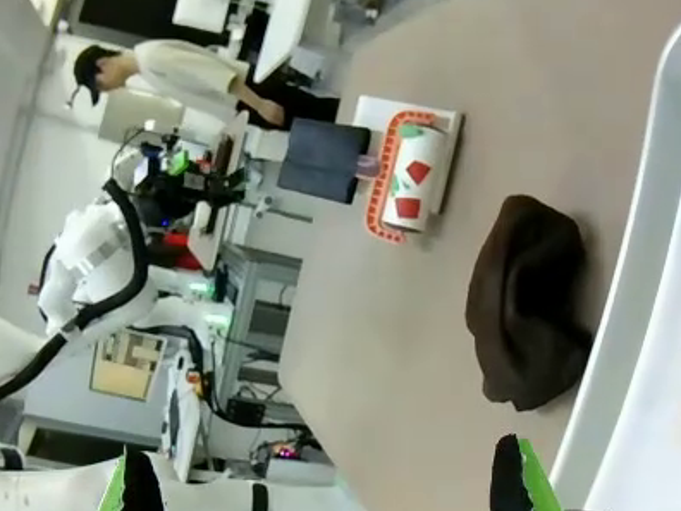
Measured from the camera, the brown terry cloth is 38.4 centimetres away.
